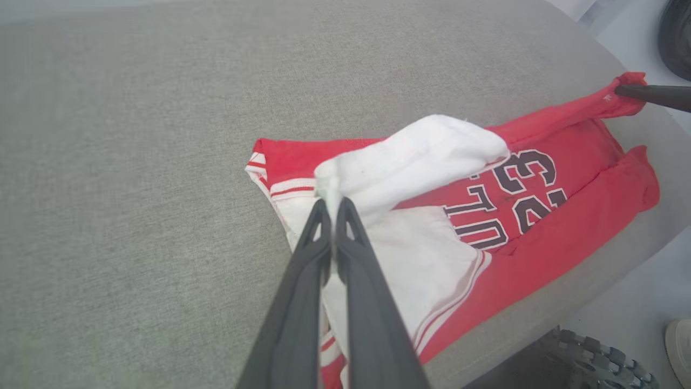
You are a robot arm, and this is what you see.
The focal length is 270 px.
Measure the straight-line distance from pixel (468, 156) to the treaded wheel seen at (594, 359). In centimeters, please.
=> 51.6 cm
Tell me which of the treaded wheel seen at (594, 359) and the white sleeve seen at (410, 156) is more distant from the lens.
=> the treaded wheel
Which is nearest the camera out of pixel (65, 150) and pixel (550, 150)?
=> pixel (65, 150)
